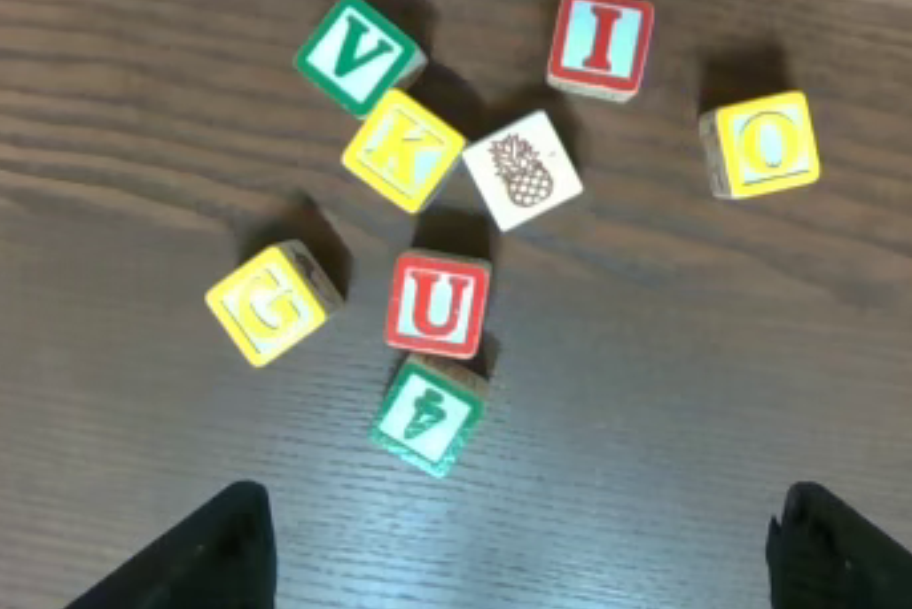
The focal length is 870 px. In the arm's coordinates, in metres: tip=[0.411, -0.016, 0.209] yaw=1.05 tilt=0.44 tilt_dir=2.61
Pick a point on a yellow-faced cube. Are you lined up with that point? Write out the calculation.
Yellow-faced cube: pixel (756, 134)
Where the gripper would land: (509, 310)
Offset right in the picture: about 0.078 m
Offset up in the picture: about 0.062 m
Picture right, in the arm's axes = (cos(yaw), sin(yaw)) = (cos(1.05), sin(1.05)) = (0.498, 0.867)
Picture up, in the arm's axes = (-sin(yaw), cos(yaw)) = (-0.867, 0.498)
Move = offset right * picture right + offset up * picture up = 0.078 * (0.498, 0.867) + 0.062 * (-0.867, 0.498) = (-0.015, 0.099) m
New position = tip + move = (0.411, -0.016) + (-0.015, 0.099) = (0.396, 0.083) m
Distance to move = sqrt((-0.015)^2 + 0.099^2) = 0.100 m
Lined up (within 0.02 m)? 0.100 >= 0.02, so no
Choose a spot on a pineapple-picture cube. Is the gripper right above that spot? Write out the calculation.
Pineapple-picture cube: pixel (519, 163)
Where the gripper would land: (509, 310)
Offset right in the picture: about 0.003 m
Offset up in the picture: about 0.051 m
Picture right, in the arm's axes = (cos(yaw), sin(yaw)) = (cos(1.05), sin(1.05)) = (0.498, 0.867)
Picture up, in the arm's axes = (-sin(yaw), cos(yaw)) = (-0.867, 0.498)
Move = offset right * picture right + offset up * picture up = 0.003 * (0.498, 0.867) + 0.051 * (-0.867, 0.498) = (-0.043, 0.028) m
New position = tip + move = (0.411, -0.016) + (-0.043, 0.028) = (0.368, 0.012) m
Distance to move = sqrt((-0.043)^2 + 0.028^2) = 0.051 m
Lined up (within 0.02 m)? 0.051 >= 0.02, so no
